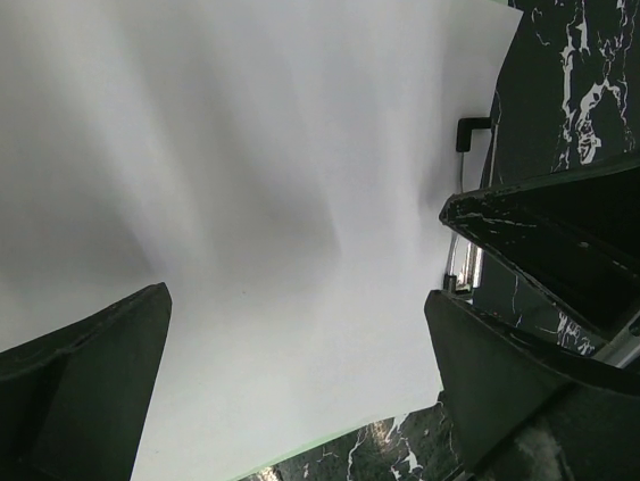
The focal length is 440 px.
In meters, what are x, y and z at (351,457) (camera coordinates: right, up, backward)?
(0.017, -0.119, -0.241)

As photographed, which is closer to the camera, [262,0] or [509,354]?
[509,354]

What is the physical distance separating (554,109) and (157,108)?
0.220 m

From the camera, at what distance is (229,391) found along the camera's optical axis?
18.6cm

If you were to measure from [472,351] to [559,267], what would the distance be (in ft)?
0.257

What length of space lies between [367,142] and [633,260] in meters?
0.107

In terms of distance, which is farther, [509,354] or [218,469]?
[218,469]

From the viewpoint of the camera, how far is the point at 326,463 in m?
0.232

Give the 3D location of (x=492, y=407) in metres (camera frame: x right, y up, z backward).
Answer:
(0.039, -0.038, -0.102)

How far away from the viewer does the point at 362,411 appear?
0.767ft

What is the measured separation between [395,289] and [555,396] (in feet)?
0.476

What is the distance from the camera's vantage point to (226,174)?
161mm

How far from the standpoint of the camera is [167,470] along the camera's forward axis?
0.180m

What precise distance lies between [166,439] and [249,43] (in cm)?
15.6

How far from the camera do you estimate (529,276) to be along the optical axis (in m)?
0.177

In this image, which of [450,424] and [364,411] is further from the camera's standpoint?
[450,424]

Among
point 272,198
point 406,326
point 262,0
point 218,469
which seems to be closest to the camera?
point 262,0

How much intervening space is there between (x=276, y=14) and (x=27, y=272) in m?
0.119

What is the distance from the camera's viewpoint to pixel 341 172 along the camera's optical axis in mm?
187

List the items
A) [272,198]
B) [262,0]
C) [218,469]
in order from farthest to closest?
[218,469], [272,198], [262,0]

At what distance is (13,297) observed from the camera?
0.441 feet

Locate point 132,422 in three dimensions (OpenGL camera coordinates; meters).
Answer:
(-0.049, -0.048, -0.113)

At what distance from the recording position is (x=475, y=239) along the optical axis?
0.189 m
